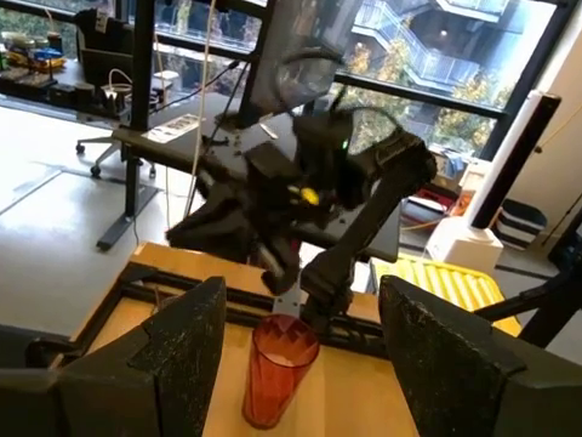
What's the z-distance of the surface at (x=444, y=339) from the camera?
The camera sees the surface at (x=444, y=339) at a depth of 0.075 m.

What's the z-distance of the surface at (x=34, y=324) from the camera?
The camera sees the surface at (x=34, y=324) at a depth of 1.537 m.

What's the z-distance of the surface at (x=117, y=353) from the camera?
The camera sees the surface at (x=117, y=353) at a depth of 0.061 m.

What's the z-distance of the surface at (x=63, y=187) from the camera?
The camera sees the surface at (x=63, y=187) at a depth of 2.401 m.

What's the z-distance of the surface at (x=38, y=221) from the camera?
The camera sees the surface at (x=38, y=221) at a depth of 2.077 m.

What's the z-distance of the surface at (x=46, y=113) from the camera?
The camera sees the surface at (x=46, y=113) at a depth of 3.289 m.

